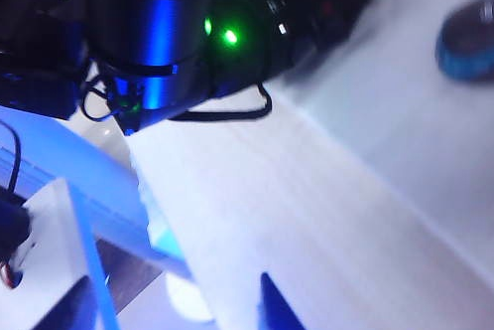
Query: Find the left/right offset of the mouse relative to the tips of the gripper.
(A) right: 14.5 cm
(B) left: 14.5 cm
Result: A
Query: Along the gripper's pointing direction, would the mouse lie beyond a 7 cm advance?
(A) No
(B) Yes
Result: B
